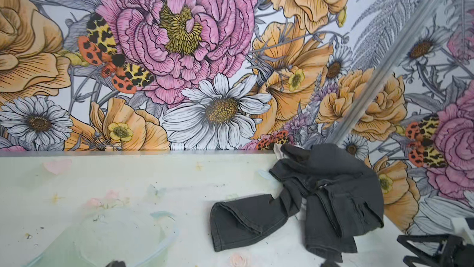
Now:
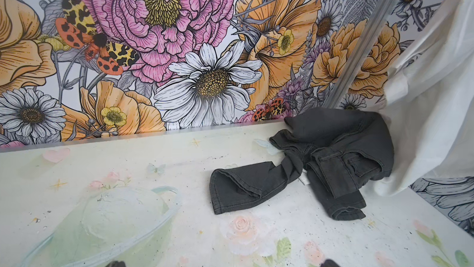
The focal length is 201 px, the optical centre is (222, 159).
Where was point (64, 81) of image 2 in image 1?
[76, 94]
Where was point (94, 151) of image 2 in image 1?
[96, 165]
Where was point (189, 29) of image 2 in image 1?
[205, 59]
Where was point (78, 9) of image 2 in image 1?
[101, 30]
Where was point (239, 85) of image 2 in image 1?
[248, 114]
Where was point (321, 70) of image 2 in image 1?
[327, 108]
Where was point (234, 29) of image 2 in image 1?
[249, 64]
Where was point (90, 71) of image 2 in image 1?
[103, 87]
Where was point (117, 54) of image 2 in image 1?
[133, 74]
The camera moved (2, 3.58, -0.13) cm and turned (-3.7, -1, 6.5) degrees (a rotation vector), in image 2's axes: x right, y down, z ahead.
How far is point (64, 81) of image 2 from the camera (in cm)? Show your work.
Match in image 1: (76, 94)
Lens distortion: small, but non-square pixels can throw off triangulation
Estimated depth ≈ 45.1 cm
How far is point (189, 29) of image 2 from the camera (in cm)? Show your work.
Match in image 1: (205, 59)
Lens distortion: small, but non-square pixels can throw off triangulation
Estimated depth ≈ 48.6 cm
